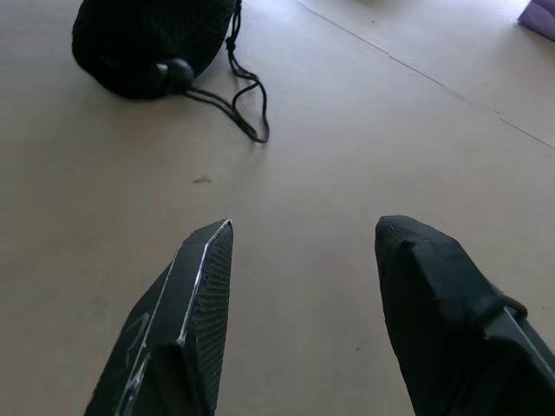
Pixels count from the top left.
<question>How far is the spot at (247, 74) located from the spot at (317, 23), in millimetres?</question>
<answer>About 122 mm, straight-line.</answer>
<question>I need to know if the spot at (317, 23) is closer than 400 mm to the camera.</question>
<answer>yes</answer>
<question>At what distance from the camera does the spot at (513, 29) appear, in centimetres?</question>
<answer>38.8 cm.</answer>
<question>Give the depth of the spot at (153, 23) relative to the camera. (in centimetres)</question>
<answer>Estimated at 17.7 cm.</answer>
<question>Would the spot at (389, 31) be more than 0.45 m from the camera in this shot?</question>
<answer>no</answer>
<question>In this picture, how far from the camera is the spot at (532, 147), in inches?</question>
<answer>The depth is 9.5 in.</answer>
